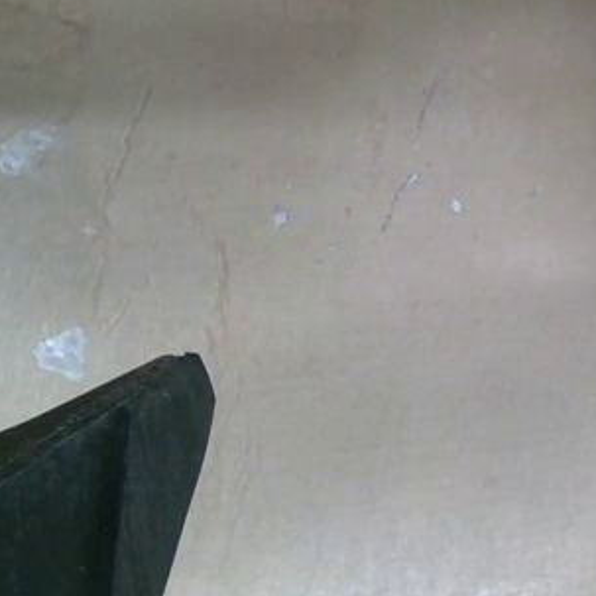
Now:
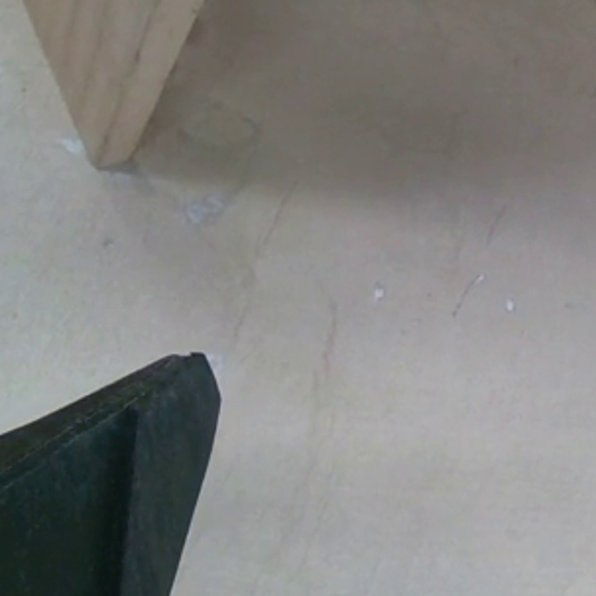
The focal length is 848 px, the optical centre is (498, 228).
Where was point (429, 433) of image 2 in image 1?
[369, 379]
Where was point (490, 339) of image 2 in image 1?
[435, 252]
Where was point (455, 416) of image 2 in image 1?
[399, 353]
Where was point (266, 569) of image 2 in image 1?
[180, 572]
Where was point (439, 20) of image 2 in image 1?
out of view
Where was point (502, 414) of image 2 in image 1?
[461, 340]
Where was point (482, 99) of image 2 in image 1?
out of view
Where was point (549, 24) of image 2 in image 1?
out of view
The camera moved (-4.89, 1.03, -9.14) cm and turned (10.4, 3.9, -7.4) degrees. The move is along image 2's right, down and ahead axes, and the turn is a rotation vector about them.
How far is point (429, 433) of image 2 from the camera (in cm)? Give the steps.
In image 1: (369, 379)
Lens distortion: small
With the camera's turn undone = (369, 379) rotated by (-10.4, -3.9, 7.4) degrees = (271, 525)
Disparity in x = 271 - 429 = -158 px
Pixels from centre = 271 - 498 = -227 px
Depth = (focal length * move right - pixels from centre * move ahead) / disparity = (848 * (-4.89) - (-227) * (-9.14)) / (-158) = (-4146.72 - 2074.78) / (-158) = -6221.5 / (-158) = 39.4 cm
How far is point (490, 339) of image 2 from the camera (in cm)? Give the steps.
In image 1: (435, 252)
Lens distortion: small
With the camera's turn undone = (435, 252) rotated by (-10.4, -3.9, 7.4) degrees = (362, 397)
Disparity in x = 362 - 490 = -128 px
Pixels from centre = 362 - 498 = -136 px
Depth = (focal length * move right - pixels from centre * move ahead) / disparity = (848 * (-4.89) - (-136) * (-9.14)) / (-128) = (-4146.72 - 1243.04) / (-128) = -5389.76 / (-128) = 42.1 cm
